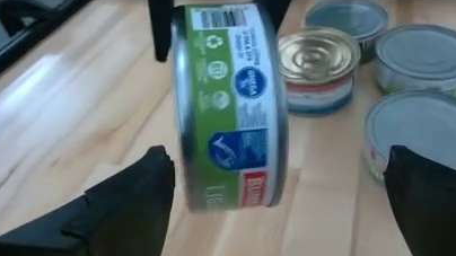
### Test item: indicate whether the tin seen at (225, 105) is located left or right of the gripper.
left

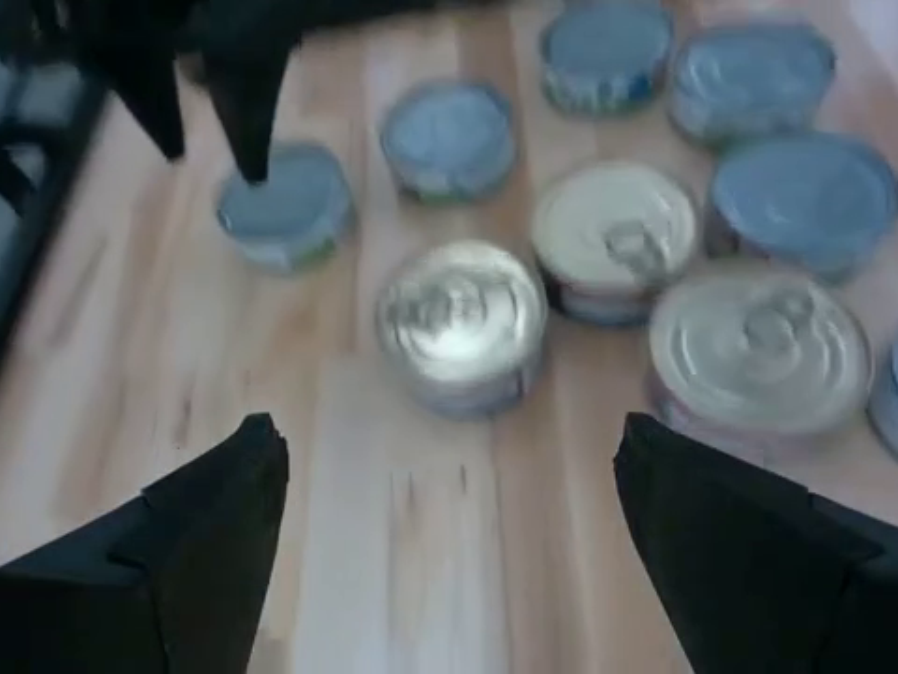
### Test item: indicate whether the gold tin seen at (459, 322) is located left or right of the gripper.
right

